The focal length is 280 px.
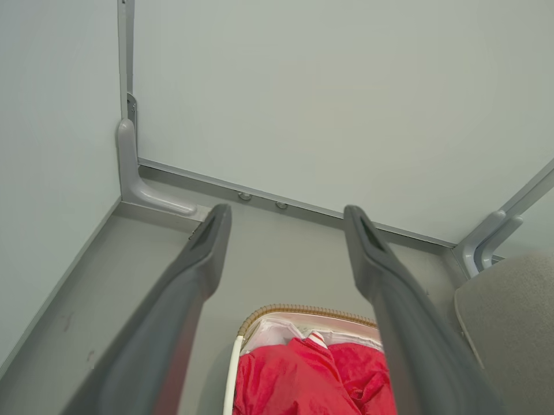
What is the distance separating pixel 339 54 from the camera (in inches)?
19.41

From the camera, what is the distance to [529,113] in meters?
0.552

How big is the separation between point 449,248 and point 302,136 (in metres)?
0.589

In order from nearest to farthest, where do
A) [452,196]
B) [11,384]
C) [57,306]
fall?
[11,384], [57,306], [452,196]

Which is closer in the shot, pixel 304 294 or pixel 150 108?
pixel 150 108

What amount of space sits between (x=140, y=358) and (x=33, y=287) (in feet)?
1.387

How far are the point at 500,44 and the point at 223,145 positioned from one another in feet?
1.832

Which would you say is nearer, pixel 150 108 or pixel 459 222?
pixel 150 108

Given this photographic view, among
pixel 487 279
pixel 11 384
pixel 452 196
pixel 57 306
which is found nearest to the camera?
pixel 11 384

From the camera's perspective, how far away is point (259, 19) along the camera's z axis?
46.0 cm

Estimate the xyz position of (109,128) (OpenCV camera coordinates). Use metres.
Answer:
(-0.265, -0.126, 0.441)

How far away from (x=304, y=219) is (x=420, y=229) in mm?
325

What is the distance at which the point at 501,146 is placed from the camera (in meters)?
0.605

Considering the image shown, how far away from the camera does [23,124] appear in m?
0.266

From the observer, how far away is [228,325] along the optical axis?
53.7 cm

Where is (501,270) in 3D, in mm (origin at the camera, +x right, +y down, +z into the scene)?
(435, 122, 534)

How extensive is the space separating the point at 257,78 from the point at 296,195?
11.90 inches

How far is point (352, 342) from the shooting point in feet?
1.551

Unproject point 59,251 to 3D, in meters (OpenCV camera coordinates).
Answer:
(-0.309, 0.062, 0.397)

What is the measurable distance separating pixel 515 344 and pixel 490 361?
58mm

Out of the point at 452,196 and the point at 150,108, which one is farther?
the point at 452,196

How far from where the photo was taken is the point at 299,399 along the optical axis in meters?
0.322

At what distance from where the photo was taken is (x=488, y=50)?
47.7cm
